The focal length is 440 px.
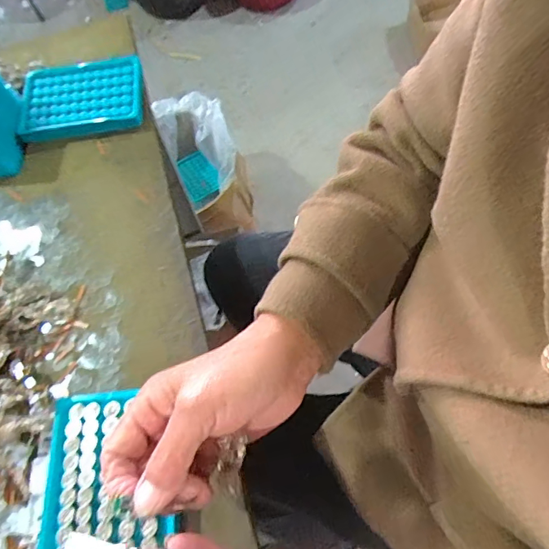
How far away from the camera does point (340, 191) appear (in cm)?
31.7

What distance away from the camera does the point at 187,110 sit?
1038 millimetres

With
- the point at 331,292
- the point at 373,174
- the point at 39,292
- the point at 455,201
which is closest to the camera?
the point at 455,201

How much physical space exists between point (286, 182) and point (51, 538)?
3.757 ft

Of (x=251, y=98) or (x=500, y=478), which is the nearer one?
(x=500, y=478)

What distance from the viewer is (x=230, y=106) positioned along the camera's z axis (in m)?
1.42

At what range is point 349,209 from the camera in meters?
0.29

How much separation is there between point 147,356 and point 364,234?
0.21 meters

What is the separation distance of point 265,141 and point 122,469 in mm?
1215

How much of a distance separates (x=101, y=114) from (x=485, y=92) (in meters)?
0.40

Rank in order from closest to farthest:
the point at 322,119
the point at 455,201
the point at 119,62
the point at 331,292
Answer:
the point at 455,201, the point at 331,292, the point at 119,62, the point at 322,119

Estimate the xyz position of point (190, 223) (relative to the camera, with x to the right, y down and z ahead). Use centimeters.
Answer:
(-16.5, -10.1, 86.3)

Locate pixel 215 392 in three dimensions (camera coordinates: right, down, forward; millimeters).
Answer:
(-31, 62, 232)

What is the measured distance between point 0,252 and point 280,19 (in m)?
1.51

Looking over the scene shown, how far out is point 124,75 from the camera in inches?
19.39

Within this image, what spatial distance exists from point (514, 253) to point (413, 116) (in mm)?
125

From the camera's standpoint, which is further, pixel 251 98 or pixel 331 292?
pixel 251 98

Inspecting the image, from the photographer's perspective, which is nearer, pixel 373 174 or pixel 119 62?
pixel 373 174

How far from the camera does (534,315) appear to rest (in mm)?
207

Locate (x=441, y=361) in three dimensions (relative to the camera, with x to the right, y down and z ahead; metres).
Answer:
(0.091, 0.047, 0.239)

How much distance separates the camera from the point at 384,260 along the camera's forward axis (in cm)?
29.3

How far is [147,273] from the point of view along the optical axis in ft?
1.32

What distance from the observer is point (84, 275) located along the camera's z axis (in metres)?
0.40
